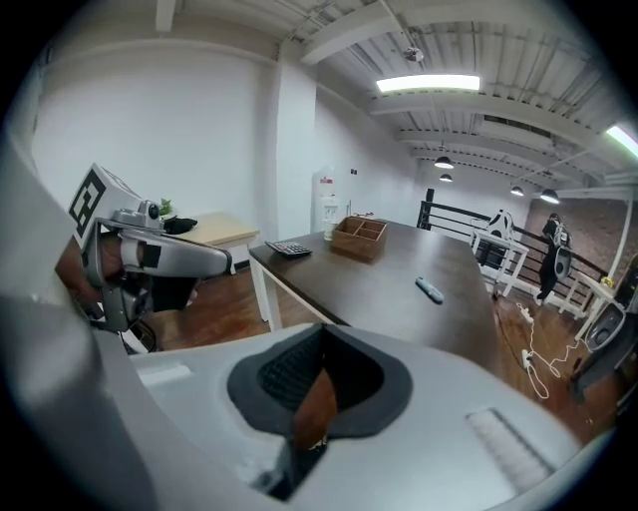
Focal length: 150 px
The knife at (430, 291) and the point at (374, 213): which one is nearer to the camera? Format: JSON

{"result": "knife at (430, 291)"}

which is nearer, the point at (257, 314) or the point at (336, 130)
Format: JSON

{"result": "point at (257, 314)"}

Compute the depth of the point at (435, 277) in camera coordinates. In meters, please. Format: JSON

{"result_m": 0.43}

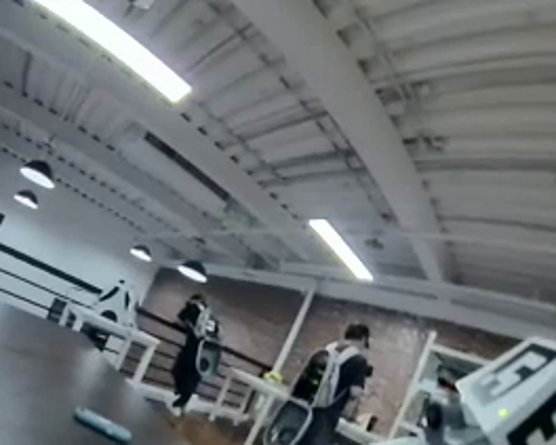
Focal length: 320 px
The knife at (102, 420) and the point at (236, 296): which one is nearer to the camera? Format: JSON

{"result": "knife at (102, 420)"}

which is nearer, the point at (396, 180) or the point at (215, 249)
Format: JSON

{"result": "point at (396, 180)"}

Compute the depth of the point at (411, 100) in camera coordinates. In meters, please. Format: JSON

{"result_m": 2.36}

